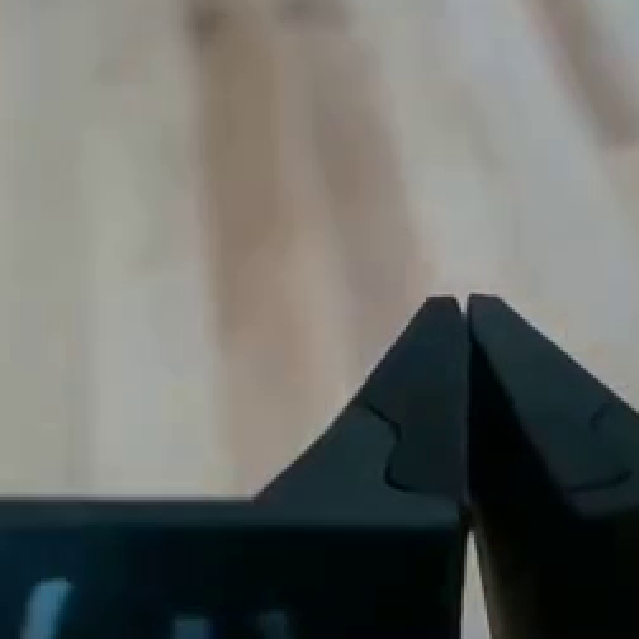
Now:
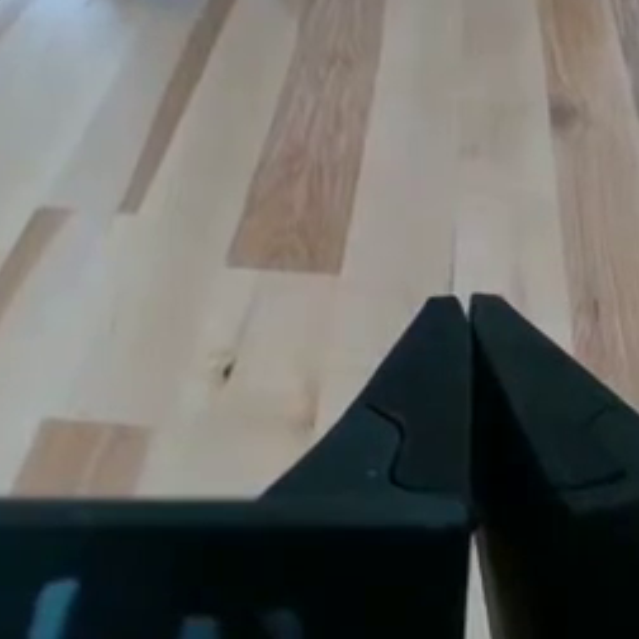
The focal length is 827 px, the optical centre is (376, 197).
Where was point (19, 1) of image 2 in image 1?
out of view
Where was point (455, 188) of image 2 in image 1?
[86, 126]
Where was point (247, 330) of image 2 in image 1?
out of view
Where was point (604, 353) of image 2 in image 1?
[243, 296]
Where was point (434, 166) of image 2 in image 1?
[62, 100]
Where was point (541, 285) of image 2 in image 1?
[180, 229]
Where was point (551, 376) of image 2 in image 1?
on the gripper
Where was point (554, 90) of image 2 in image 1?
out of view
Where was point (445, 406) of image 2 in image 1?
on the gripper
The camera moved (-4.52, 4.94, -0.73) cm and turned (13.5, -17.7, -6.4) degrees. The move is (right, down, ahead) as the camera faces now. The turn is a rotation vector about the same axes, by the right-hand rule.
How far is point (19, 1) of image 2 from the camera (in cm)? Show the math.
Match in image 1: out of view, so can't triangulate
Depth by eye ≈ 47.9 cm
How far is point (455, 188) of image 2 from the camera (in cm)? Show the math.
Match in image 1: (86, 126)
Lens distortion: small
Without the rotation = (86, 126) rotated by (-13.5, 17.7, 6.4) degrees = (351, 305)
Shift in y = 305 − 188 = 117 px
Pixels from centre = 305 − 197 = 108 px
Depth = (focal length × move down − pixels from centre × move ahead) ÷ shift = (827 × 4.94 − 108 × (-0.73)) ÷ 117 = (4085.38 − (-78.84)) ÷ 117 = 4164.22 ÷ 117 = 35.6 cm
